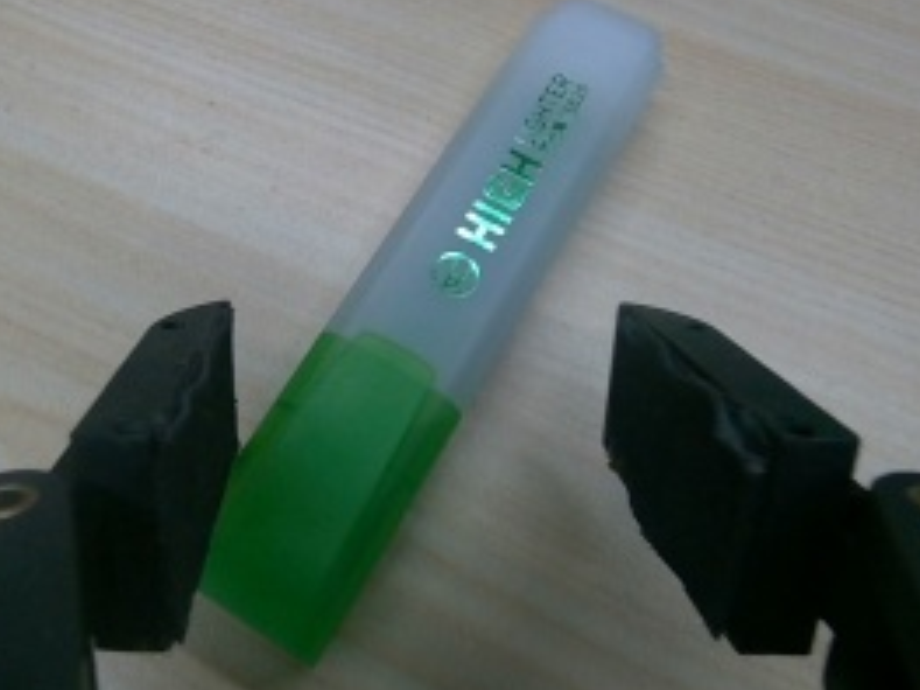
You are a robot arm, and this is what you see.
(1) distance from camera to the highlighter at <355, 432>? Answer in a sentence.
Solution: That's 110mm.
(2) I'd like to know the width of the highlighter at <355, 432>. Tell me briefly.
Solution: The highlighter at <355, 432>: about 25mm.
